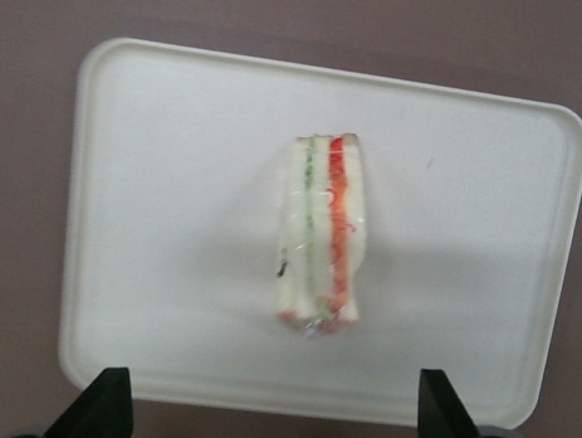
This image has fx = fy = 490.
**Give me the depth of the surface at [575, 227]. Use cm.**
Depth: 37.2 cm.

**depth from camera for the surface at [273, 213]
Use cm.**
I'd say 36.8 cm.

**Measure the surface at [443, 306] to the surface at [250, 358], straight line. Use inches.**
~6.2 in

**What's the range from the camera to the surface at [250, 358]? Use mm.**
383 mm.

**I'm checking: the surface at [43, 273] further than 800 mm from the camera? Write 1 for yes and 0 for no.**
0

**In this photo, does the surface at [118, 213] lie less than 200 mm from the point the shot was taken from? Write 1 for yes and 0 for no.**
0

